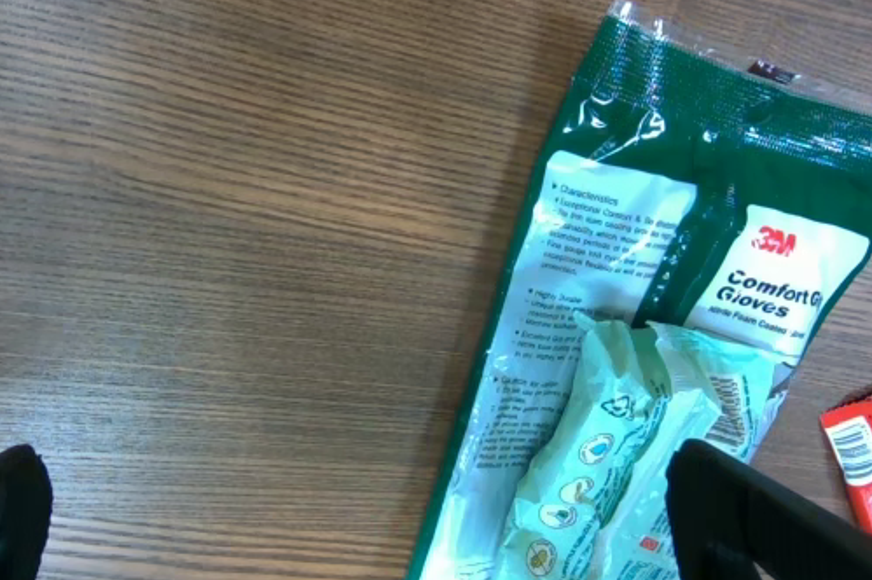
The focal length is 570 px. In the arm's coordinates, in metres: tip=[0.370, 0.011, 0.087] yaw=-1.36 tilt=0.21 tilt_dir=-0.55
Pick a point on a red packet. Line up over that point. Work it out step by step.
Red packet: at (865, 423)
Spot straight below the gripper: (326, 287)
Offset right in the image ≈ 0.230 m
Offset up in the image ≈ -0.071 m
Image right, in the arm's axes = (cos(yaw), sin(yaw)) = (cos(-1.36), sin(-1.36)) = (0.209, -0.978)
Image up, in the arm's axes = (-sin(yaw), cos(yaw)) = (0.978, 0.209)
Move = offset right · image right + offset up · image up = 0.230 · (0.209, -0.978) + (-0.071) · (0.978, 0.209) = (-0.021, -0.240) m
Goal = tip + move = (0.370, 0.011) + (-0.021, -0.240) = (0.349, -0.229) m
Length of the move = √((-0.021)² + (-0.240)²) = 0.241 m
Already lined up (within 0.02 m)? 0.241 ≥ 0.02, so no
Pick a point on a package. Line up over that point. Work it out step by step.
Package: at (722, 186)
Spot straight below the gripper: (326, 287)
Offset right in the image ≈ 0.130 m
Offset up in the image ≈ 0.035 m
Image right, in the arm's axes = (cos(yaw), sin(yaw)) = (cos(-1.36), sin(-1.36)) = (0.209, -0.978)
Image up, in the arm's axes = (-sin(yaw), cos(yaw)) = (0.978, 0.209)
Move = offset right · image right + offset up · image up = 0.130 · (0.209, -0.978) + 0.035 · (0.978, 0.209) = (0.061, -0.120) m
Goal = tip + move = (0.370, 0.011) + (0.061, -0.120) = (0.431, -0.109) m
Length of the move = √(0.061² + (-0.120)²) = 0.135 m
Already lined up (within 0.02 m)? 0.135 ≥ 0.02, so no
